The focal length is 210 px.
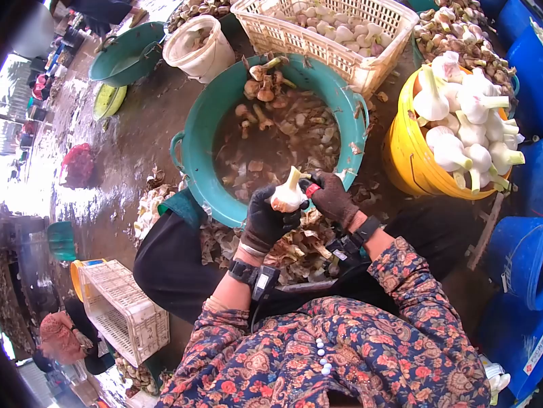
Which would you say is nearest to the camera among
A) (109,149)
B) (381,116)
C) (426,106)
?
(426,106)

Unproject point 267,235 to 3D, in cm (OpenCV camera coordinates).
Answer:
(-0.8, 5.9, 38.8)

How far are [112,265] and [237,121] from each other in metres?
1.081

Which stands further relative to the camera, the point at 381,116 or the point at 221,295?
the point at 381,116

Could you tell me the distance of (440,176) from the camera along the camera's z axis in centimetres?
28.4

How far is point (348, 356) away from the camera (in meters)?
0.178

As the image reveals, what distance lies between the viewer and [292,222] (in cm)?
38.3

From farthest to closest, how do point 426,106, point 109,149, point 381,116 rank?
point 109,149, point 381,116, point 426,106

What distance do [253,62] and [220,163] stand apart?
35.5cm

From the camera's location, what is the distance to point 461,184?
24.2 cm

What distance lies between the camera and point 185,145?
2.045 ft

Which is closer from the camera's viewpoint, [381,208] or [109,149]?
[381,208]

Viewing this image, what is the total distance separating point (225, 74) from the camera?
0.576 m

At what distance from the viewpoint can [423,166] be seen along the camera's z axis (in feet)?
1.026

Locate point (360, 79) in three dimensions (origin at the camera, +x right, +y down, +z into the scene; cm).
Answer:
(23.7, -34.7, 46.5)

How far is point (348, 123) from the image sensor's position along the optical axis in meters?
0.530

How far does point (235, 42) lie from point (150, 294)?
1053mm

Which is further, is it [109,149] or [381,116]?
[109,149]

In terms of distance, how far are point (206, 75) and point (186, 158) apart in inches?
15.32

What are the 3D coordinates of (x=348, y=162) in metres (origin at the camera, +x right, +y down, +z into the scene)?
(0.202, -0.110, 0.524)

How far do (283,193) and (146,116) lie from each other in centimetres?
103.0

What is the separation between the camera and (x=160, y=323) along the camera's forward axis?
83.4 centimetres

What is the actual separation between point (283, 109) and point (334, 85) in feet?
0.622
